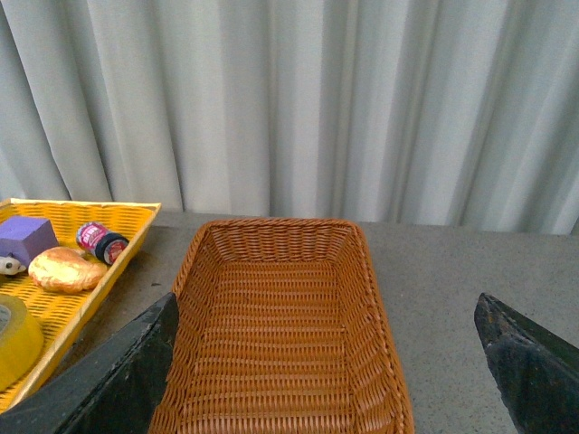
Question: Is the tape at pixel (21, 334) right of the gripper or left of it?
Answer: left

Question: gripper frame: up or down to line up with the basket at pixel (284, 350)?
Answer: down

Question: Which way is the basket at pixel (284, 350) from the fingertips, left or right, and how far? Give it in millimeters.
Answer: left: 15 millimeters

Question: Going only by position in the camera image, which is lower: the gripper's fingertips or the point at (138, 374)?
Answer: the point at (138, 374)

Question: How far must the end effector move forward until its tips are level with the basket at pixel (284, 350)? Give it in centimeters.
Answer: 20.7 centimeters

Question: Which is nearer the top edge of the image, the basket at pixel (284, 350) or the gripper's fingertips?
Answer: the gripper's fingertips

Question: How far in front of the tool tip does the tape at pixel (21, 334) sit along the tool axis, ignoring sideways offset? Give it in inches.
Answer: 8.0 inches

